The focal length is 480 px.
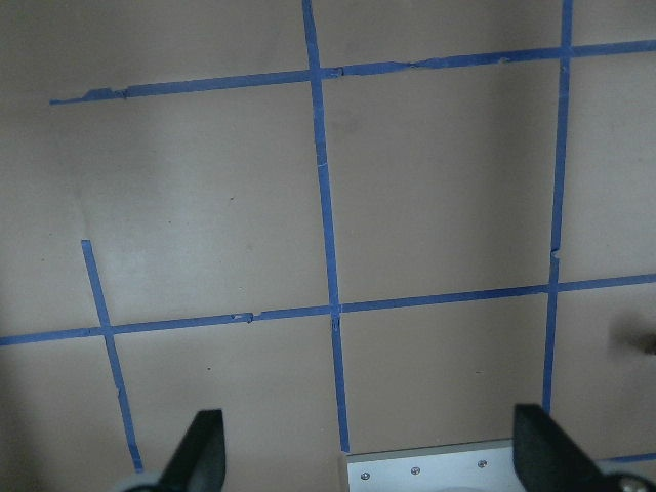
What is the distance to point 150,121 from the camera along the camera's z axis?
454mm

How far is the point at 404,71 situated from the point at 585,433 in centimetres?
47.2

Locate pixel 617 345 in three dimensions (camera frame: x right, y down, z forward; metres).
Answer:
(0.326, 0.113, 0.539)

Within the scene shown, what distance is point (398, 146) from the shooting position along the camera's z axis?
46.9 cm

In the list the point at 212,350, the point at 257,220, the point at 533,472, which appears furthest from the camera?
the point at 212,350

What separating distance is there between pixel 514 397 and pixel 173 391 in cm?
38.9

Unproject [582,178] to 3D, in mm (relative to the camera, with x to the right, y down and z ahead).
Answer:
(257, -69, 485)

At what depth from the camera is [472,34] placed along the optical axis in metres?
0.443

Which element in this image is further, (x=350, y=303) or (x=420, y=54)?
(x=350, y=303)

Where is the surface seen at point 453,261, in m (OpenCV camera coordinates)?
(0.131, 0.017, 0.505)

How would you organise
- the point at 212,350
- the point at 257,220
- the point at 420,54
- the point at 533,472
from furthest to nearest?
the point at 212,350, the point at 257,220, the point at 420,54, the point at 533,472

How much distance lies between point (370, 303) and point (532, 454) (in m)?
0.383

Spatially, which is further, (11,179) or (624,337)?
(624,337)

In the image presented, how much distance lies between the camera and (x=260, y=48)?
0.441m

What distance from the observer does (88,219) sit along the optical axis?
0.478 metres

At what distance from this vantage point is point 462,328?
0.526m

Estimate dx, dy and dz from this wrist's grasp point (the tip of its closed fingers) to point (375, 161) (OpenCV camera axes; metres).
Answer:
(0.033, -0.142, 0.313)

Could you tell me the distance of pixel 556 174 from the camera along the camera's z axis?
1.584 ft

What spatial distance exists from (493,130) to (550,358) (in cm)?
26.7

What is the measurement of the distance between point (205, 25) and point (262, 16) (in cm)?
5.3

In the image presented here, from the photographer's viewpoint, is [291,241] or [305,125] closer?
[305,125]

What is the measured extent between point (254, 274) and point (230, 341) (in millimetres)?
83

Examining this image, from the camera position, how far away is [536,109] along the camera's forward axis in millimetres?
464

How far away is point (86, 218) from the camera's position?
0.477 meters

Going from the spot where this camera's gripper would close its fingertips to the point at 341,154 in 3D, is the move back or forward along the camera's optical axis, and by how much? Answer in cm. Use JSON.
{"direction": "forward", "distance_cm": 30.9}

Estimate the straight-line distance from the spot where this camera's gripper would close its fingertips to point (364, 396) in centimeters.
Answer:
40.2

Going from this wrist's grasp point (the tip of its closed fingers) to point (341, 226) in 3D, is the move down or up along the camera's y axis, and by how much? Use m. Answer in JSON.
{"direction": "up", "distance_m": 0.078}
